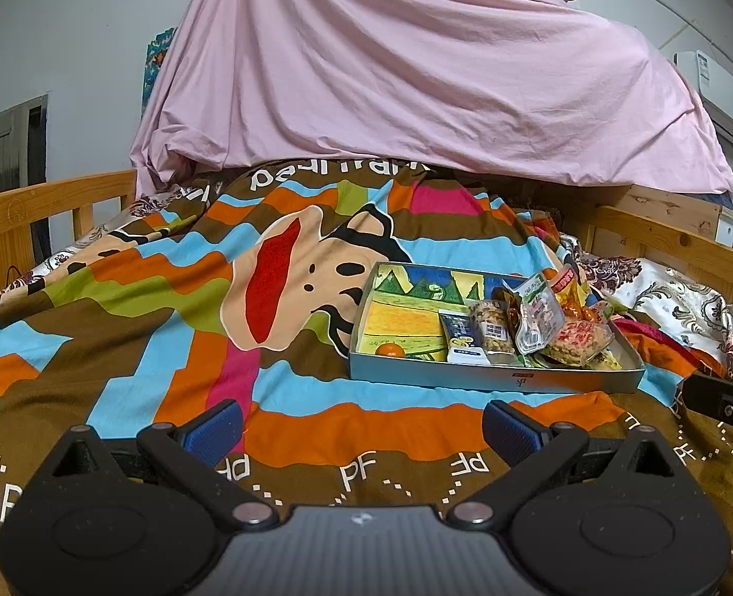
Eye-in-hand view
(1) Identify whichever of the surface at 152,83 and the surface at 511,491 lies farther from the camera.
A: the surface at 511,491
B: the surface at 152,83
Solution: B
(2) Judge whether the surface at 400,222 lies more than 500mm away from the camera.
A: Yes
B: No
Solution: A
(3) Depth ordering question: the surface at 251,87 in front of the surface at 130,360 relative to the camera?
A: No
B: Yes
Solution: A
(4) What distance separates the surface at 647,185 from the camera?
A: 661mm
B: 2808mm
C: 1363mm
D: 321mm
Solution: A
